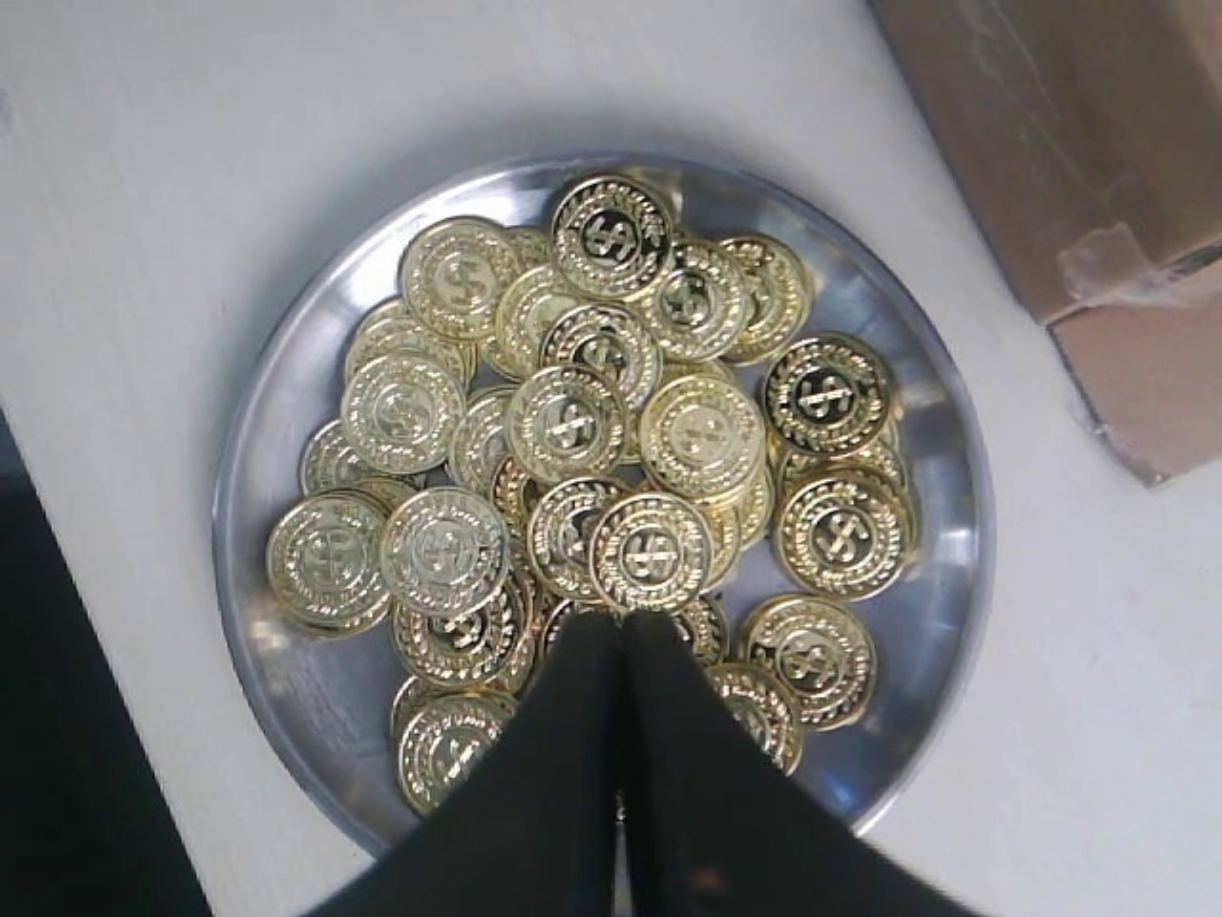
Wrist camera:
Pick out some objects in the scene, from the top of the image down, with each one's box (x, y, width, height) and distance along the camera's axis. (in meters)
- brown cardboard box: [873, 0, 349, 481]; 0.196 m
- round silver metal tray: [214, 155, 779, 699]; 0.250 m
- gold coin: [552, 176, 120, 124]; 0.257 m
- gold coin: [401, 216, 120, 126]; 0.260 m
- gold coin: [720, 235, 93, 130]; 0.258 m
- gold coin: [636, 241, 112, 120]; 0.258 m
- gold coin: [540, 304, 123, 107]; 0.257 m
- gold coin: [764, 332, 128, 125]; 0.254 m
- gold coin: [340, 352, 126, 122]; 0.258 m
- gold coin: [504, 365, 122, 118]; 0.254 m
- gold coin: [640, 376, 126, 125]; 0.254 m
- gold coin: [447, 386, 67, 111]; 0.256 m
- gold coin: [773, 470, 140, 130]; 0.250 m
- gold coin: [525, 478, 101, 124]; 0.250 m
- gold coin: [378, 487, 132, 130]; 0.249 m
- gold coin: [265, 491, 125, 145]; 0.250 m
- gold coin: [588, 493, 126, 118]; 0.248 m
- gold coin: [741, 596, 137, 136]; 0.248 m
- gold coin: [397, 692, 119, 124]; 0.245 m

